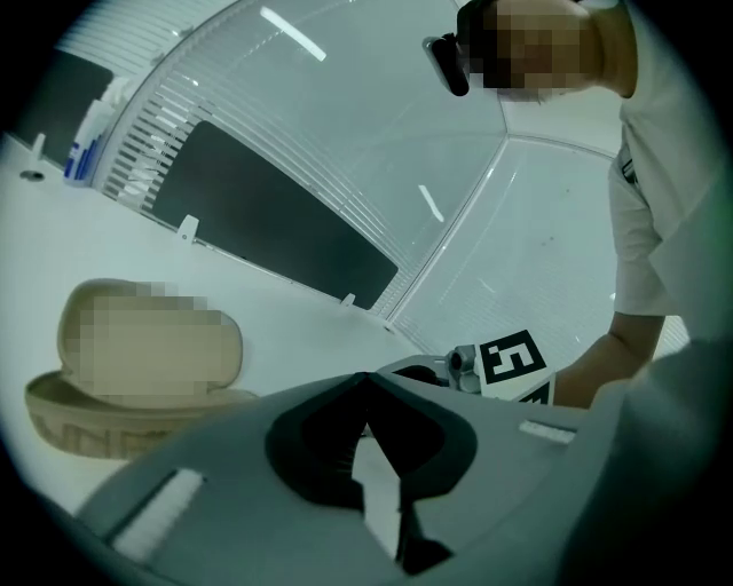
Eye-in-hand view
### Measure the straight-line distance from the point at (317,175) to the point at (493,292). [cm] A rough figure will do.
84 centimetres

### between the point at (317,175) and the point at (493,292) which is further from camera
The point at (493,292)

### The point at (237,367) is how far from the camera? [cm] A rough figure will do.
17 centimetres

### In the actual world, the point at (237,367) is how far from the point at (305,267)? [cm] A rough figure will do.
37 centimetres

